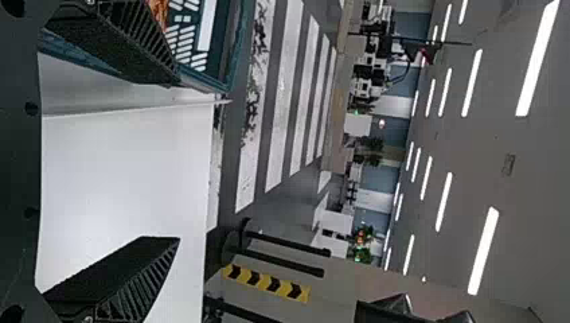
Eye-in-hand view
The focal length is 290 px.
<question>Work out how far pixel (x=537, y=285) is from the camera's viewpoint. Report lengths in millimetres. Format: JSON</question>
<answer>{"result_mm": 2585}</answer>
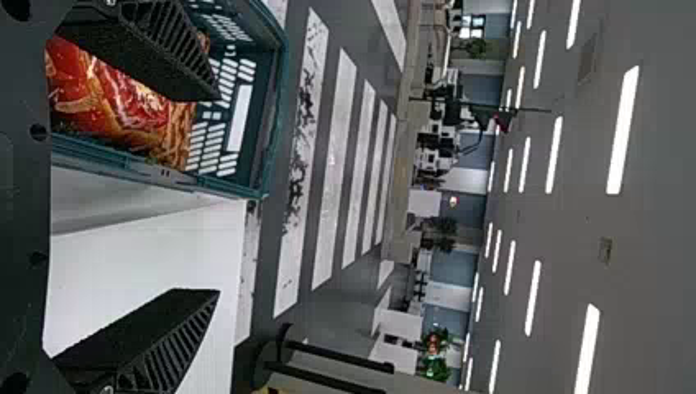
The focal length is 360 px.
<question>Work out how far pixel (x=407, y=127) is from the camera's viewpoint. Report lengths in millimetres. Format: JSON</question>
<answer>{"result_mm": 7116}</answer>
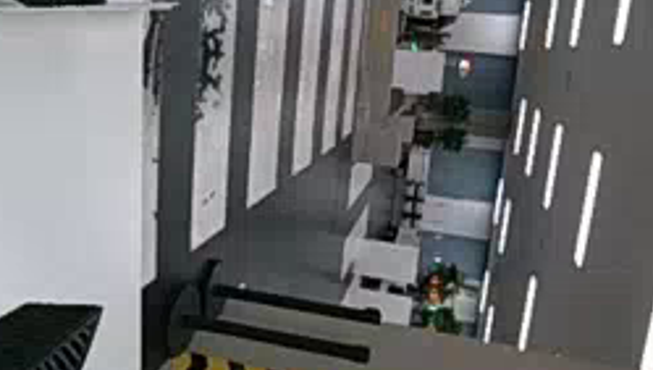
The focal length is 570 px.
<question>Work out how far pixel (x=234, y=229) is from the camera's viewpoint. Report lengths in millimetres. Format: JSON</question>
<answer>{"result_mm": 3220}</answer>
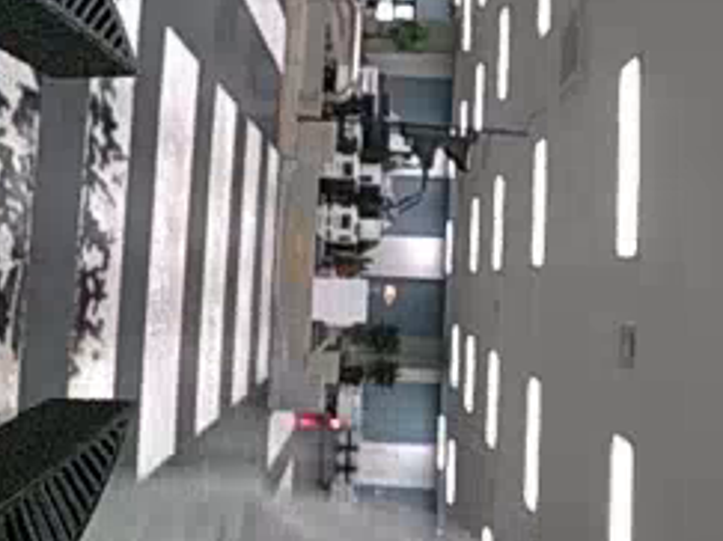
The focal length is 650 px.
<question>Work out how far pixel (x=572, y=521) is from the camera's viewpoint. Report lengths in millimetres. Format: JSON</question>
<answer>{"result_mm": 5133}</answer>
